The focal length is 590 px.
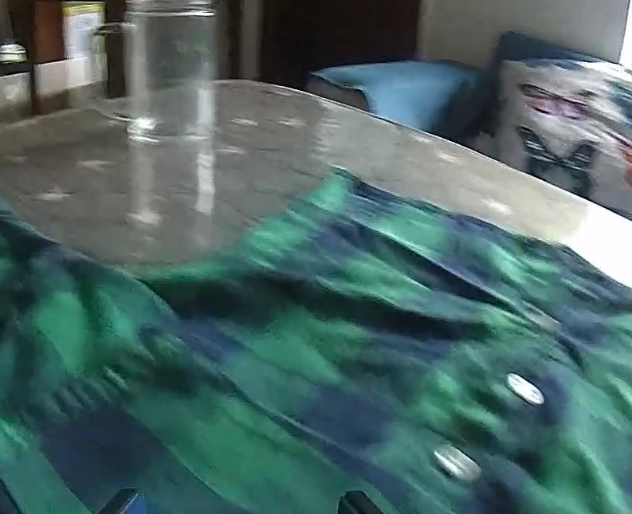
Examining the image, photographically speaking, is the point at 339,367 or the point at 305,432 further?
the point at 339,367

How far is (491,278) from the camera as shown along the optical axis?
1.209 feet

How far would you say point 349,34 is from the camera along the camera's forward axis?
8.547ft

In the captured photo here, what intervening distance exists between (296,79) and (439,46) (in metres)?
0.926

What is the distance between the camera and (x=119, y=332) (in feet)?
0.831

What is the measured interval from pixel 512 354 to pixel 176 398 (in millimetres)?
176

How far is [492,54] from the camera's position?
187.7 cm

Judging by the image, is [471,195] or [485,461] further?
[471,195]

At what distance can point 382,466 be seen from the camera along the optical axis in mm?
221

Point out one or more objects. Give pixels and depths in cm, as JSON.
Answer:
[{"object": "butterfly pillow", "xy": [598, 135], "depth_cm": 142.6}, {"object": "green plaid shirt", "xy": [320, 366], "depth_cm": 28.0}]

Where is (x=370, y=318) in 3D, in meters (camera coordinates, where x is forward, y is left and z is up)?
(0.313, -0.029, -0.032)

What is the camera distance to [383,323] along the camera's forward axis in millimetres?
312

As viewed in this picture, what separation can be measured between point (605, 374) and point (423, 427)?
0.125m

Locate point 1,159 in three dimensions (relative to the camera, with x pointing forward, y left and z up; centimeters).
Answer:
(49.1, 28.4, 10.0)

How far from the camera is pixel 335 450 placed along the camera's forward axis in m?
0.226

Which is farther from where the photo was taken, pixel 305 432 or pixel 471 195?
pixel 471 195

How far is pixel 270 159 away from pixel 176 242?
0.568 ft

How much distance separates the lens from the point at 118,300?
266 mm
